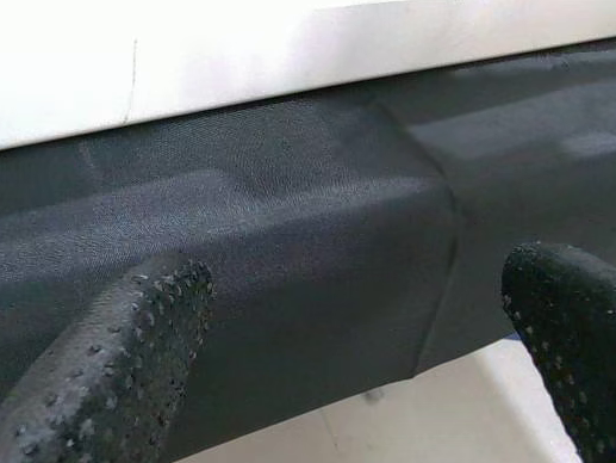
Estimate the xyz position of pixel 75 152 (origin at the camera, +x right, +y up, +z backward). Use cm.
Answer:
(-7.5, 2.6, -15.4)

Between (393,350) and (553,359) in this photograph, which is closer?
(553,359)

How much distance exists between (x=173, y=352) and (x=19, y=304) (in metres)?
0.073

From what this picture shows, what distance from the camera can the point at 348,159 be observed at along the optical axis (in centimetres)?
16.9

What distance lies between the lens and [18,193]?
5.51 inches

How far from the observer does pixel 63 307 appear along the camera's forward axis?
5.18 inches

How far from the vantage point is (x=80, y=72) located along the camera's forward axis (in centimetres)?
14.4

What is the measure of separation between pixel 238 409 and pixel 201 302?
104 millimetres

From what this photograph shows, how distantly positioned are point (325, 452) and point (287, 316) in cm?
68.1

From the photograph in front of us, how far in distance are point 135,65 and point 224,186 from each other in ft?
0.153

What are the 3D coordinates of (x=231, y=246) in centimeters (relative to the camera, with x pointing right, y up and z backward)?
(-2.3, -0.4, -14.6)

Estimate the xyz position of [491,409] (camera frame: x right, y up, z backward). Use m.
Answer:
(0.328, -0.319, -0.848)

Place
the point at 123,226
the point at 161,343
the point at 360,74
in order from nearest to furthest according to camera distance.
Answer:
1. the point at 161,343
2. the point at 123,226
3. the point at 360,74

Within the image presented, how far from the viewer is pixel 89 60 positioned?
143 millimetres

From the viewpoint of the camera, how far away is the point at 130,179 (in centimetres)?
15.0

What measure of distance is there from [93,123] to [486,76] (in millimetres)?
171

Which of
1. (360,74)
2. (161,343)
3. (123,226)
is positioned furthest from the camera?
(360,74)

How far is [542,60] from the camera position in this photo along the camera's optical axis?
238 mm

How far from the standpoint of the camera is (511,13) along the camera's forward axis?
210 millimetres

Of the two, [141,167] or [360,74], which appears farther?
[360,74]

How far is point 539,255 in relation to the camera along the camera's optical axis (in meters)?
0.089

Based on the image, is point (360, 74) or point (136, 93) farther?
point (360, 74)

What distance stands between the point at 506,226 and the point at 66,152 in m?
0.160
